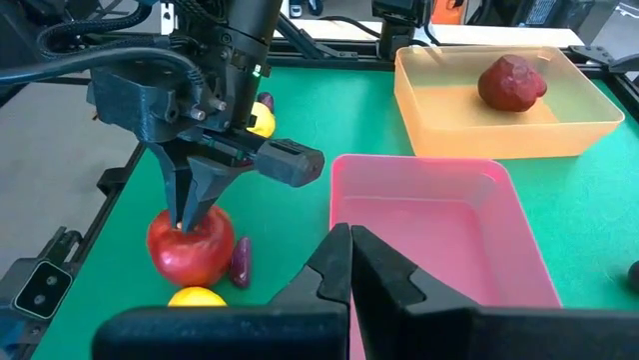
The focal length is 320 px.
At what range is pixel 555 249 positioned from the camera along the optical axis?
357 millimetres

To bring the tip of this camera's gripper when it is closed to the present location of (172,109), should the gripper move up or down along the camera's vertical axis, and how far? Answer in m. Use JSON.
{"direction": "up", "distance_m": 0.056}

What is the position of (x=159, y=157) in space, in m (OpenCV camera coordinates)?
(-0.120, -0.018, 0.239)

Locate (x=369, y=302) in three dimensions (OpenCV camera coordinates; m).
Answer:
(0.012, 0.029, 0.077)

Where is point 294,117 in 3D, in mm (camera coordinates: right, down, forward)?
(-41, -98, 492)

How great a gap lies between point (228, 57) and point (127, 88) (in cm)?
6.7

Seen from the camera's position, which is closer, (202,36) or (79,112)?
(202,36)

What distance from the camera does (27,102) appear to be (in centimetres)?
187.9

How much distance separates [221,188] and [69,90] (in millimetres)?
2313

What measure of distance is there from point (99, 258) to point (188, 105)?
0.26 m

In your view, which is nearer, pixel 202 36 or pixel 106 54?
pixel 106 54

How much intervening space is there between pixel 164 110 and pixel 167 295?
22.6 cm

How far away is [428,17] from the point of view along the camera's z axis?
528mm

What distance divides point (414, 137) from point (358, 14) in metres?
2.36

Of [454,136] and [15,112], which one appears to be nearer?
[454,136]

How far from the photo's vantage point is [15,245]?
129.3cm

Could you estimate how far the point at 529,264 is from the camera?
288 mm

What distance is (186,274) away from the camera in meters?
0.27

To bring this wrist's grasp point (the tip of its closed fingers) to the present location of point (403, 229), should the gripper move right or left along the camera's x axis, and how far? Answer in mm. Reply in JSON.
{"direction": "right", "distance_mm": 85}

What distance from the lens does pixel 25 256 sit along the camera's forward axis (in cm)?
126.3

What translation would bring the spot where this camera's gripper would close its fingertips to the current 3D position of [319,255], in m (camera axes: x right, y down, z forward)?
(-0.011, -0.001, -0.029)

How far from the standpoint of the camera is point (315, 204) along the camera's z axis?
390 mm

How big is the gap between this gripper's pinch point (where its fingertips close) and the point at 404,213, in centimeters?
29.0

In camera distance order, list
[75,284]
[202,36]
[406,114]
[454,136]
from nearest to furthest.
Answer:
[202,36] < [75,284] < [454,136] < [406,114]

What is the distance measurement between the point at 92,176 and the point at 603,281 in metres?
1.84

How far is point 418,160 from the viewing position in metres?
0.35

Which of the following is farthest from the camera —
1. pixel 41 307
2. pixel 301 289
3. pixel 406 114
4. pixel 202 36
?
pixel 406 114
